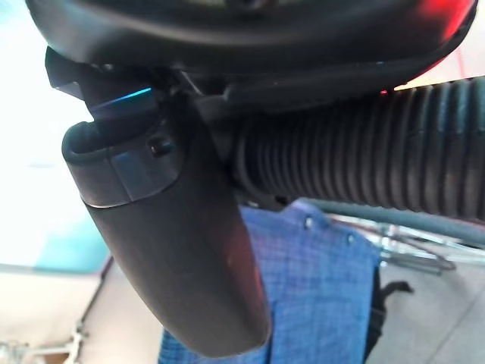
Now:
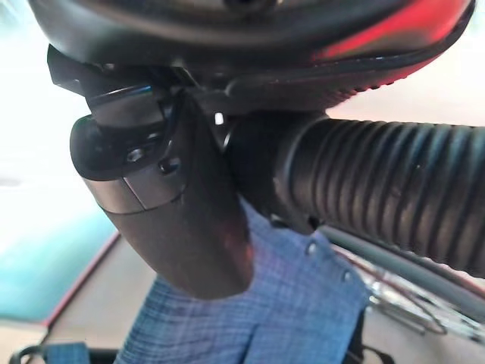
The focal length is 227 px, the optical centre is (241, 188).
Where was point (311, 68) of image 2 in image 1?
on the gripper
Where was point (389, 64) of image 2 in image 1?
on the gripper
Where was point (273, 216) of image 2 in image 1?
on the gripper
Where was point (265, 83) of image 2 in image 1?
on the gripper
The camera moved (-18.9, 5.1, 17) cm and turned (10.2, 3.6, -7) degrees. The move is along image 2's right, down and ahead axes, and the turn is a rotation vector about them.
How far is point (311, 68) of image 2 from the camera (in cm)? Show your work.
Match in image 1: it moves with the camera, so can't triangulate
Estimated depth ≈ 5.2 cm
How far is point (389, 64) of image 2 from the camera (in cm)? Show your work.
Match in image 1: it moves with the camera, so can't triangulate
Estimated depth ≈ 5.1 cm
